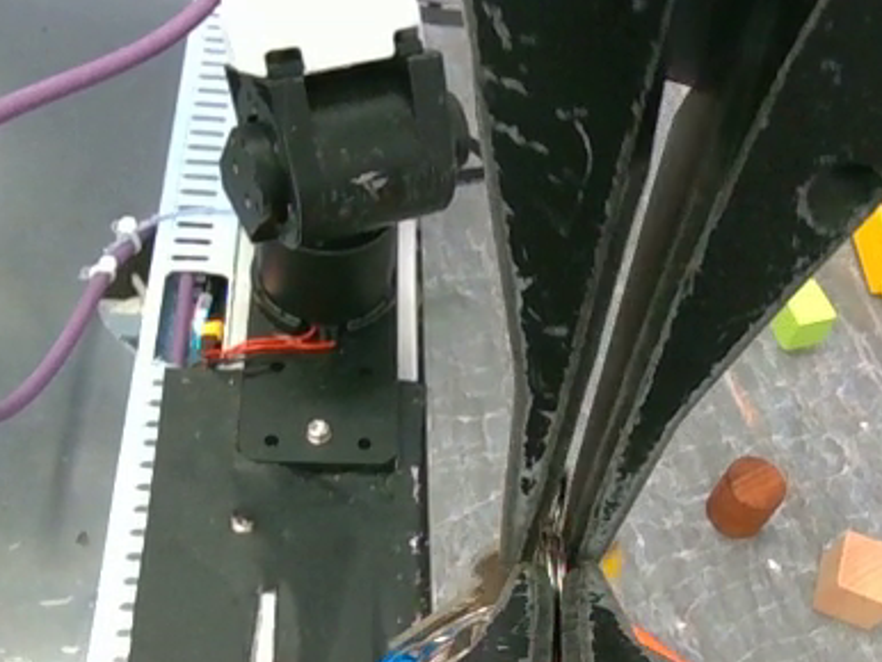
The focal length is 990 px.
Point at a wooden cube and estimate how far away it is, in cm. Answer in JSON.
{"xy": [862, 569], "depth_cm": 44.0}
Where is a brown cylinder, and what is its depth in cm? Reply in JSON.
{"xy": [748, 496], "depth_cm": 44.6}
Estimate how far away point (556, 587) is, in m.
0.133
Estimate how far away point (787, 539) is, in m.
0.474
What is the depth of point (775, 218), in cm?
10.2
